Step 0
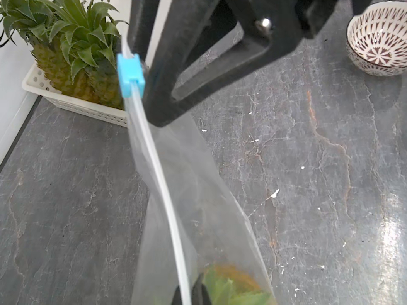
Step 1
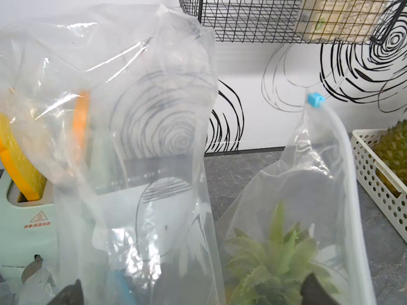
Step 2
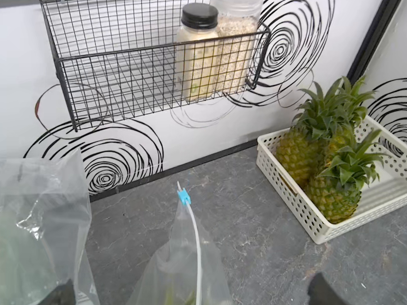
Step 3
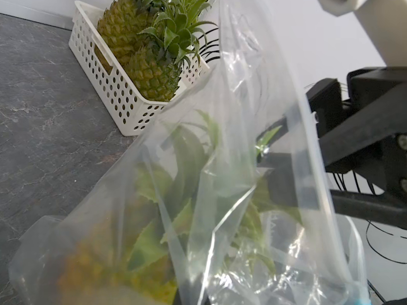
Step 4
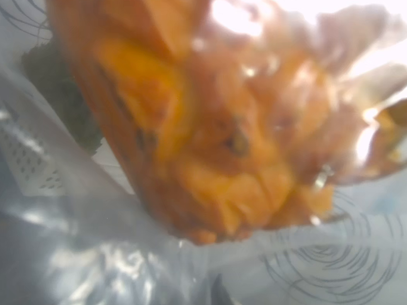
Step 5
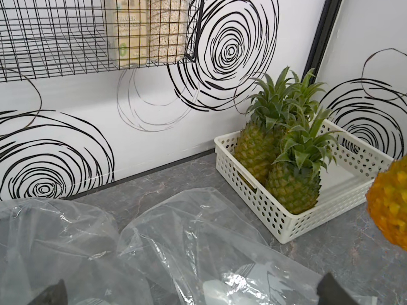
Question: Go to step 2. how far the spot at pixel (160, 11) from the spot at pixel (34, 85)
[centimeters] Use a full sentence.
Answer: Measured in 3D, the distance from the spot at pixel (160, 11) to the spot at pixel (34, 85) is 23.4 cm.

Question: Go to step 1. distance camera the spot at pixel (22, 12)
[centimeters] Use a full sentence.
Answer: The spot at pixel (22, 12) has a depth from the camera of 38.8 cm.

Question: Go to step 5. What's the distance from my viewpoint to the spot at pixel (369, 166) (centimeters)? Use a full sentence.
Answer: The depth at the spot at pixel (369, 166) is 64.2 cm.

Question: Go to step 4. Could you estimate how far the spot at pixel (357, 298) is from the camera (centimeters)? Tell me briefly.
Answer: The spot at pixel (357, 298) sits 59.7 cm from the camera.

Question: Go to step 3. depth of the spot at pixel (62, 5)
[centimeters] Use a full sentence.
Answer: Measured from the camera, the spot at pixel (62, 5) is 52.9 cm away.

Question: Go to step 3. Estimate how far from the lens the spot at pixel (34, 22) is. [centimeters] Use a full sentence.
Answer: Measured from the camera, the spot at pixel (34, 22) is 50.8 cm away.

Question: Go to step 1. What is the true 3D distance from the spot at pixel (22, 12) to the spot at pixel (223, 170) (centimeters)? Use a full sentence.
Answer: As the crow flies, the spot at pixel (22, 12) to the spot at pixel (223, 170) is 45.1 cm.

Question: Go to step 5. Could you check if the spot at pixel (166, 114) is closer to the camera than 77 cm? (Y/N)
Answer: Y

